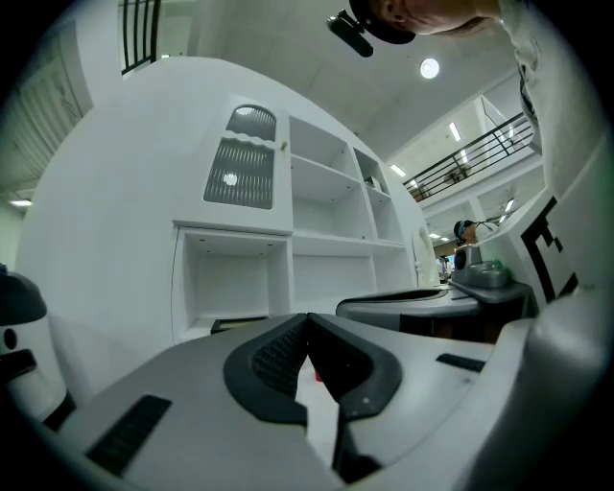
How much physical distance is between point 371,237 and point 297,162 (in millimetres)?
460

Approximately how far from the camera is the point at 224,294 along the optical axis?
1.620 feet

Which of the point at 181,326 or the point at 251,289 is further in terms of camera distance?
the point at 251,289

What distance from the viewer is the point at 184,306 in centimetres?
27.7

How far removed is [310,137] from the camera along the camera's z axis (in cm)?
72.9

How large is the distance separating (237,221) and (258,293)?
1.112ft

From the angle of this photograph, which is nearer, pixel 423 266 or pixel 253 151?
pixel 253 151

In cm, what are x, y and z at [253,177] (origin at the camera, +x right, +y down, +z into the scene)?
(-15.7, -20.3, 39.8)

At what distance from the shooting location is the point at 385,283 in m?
0.852

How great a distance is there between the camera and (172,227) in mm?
267

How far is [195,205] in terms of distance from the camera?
0.293m

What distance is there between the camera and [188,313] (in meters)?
0.304

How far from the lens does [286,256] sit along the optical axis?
40.3cm

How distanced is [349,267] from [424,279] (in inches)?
46.27

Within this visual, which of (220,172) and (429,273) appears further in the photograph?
(429,273)

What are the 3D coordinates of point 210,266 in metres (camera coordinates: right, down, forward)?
(-0.365, 0.079, 0.494)

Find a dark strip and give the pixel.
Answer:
(240,324)

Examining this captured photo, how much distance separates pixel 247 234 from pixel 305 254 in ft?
1.204
